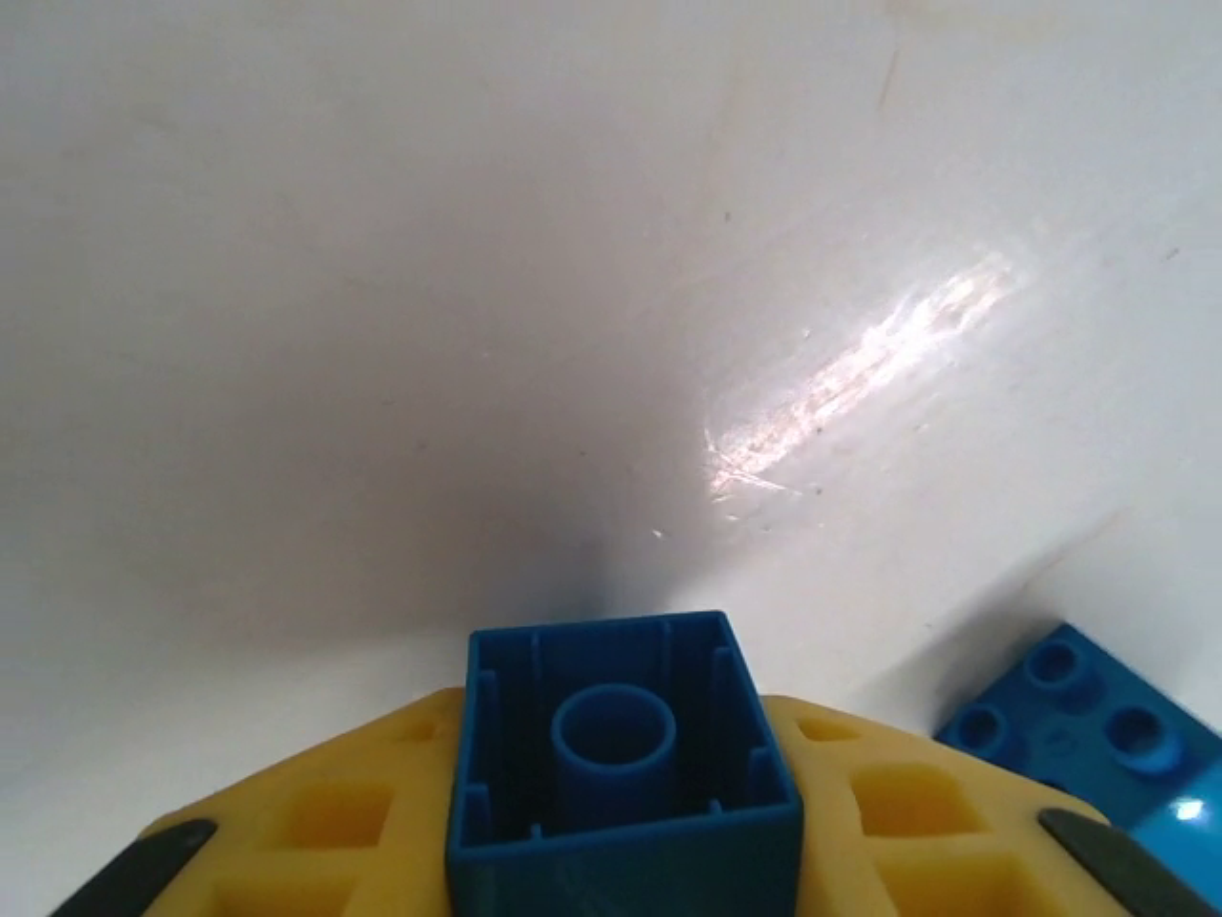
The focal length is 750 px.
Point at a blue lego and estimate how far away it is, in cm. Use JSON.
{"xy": [625, 784], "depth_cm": 7.5}
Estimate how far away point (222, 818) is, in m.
0.064
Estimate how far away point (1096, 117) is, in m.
0.095
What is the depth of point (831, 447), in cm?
10.5
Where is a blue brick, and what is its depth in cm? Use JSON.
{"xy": [1072, 717], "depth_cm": 11.2}
